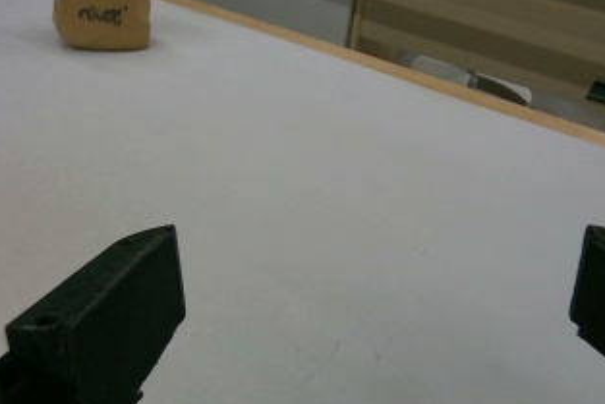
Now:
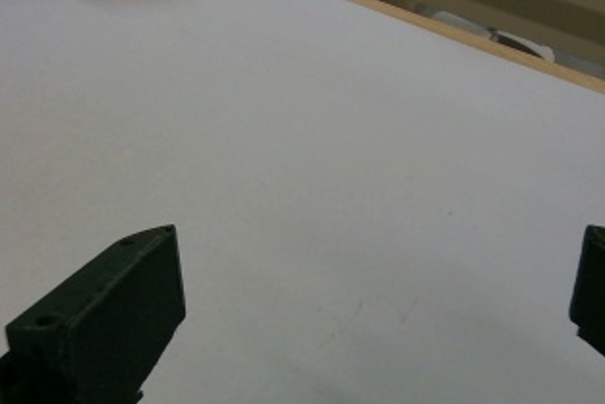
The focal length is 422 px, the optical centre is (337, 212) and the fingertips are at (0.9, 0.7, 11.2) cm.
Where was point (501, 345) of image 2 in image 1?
[479, 376]
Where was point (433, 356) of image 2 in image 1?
[410, 391]
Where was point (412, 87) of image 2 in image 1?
[388, 135]
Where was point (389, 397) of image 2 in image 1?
out of view
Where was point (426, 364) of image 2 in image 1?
[402, 399]
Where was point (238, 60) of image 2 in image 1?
[224, 113]
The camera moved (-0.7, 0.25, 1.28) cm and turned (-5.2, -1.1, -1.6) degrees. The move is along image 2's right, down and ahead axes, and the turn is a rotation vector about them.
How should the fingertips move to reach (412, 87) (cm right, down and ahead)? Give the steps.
Match in image 1: (388, 135)
Lens distortion: small
Corrected for the turn = (388, 135) rotated by (5.2, 1.1, 1.6) degrees = (400, 96)
Shift in x = 400 − 412 = -12 px
Pixels from centre = 400 − 337 = 63 px
Depth = (focal length × move right − pixels from centre × move ahead) / shift = (422 × (-0.7) − 63 × 1.28) / (-12) = (-295.4 − 80.64) / (-12) = -376.04 / (-12) = 31.3 cm
Right of the camera = (x − centre x) × depth / focal length = (412 − 337) × 31.3 / 422 = 5.6 cm
Down from the camera = (y − centre y) × depth / focal length = (87 − 212) × 31.3 / 422 = -9.3 cm
Offset = (right, down, depth) − fingertips = (5.6, -9.3, 31.3) − (0.9, 0.7, 11.2) = (4.7, -10.0, 20.1) cm
Would closing now pinch that exact spot? no
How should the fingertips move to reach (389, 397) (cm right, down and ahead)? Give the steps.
Match in image 1: out of view, so can't triangulate
Estimated depth ≈ 14.8 cm
Right of the camera = (x − centre x) × depth / focal length = (389 − 337) × 14.8 / 422 = 1.8 cm
Down from the camera = (y − centre y) × depth / focal length = (397 − 212) × 14.8 / 422 = 6.5 cm
Offset = (right, down, depth) − fingertips = (1.8, 6.5, 14.8) − (0.9, 0.7, 11.2) = (0.9, 5.8, 3.6) cm
Would closing now pinch that exact spot? no
